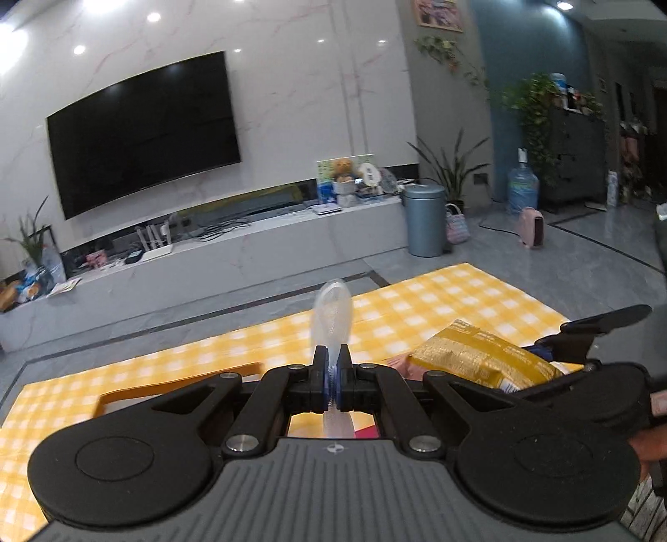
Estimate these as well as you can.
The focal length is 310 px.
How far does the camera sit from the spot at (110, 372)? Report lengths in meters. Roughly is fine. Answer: It's about 0.49 meters away.
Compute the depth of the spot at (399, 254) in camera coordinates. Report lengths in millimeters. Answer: Somewhere near 1878 millimeters.
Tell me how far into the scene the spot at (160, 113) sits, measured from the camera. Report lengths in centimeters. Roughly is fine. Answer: Depth: 136 centimeters.
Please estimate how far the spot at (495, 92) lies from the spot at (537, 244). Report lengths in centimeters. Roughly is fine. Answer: Close to 136 centimeters.
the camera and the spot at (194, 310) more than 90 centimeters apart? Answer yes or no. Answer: yes
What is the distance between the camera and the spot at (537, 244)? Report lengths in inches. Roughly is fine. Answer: Depth: 64 inches.
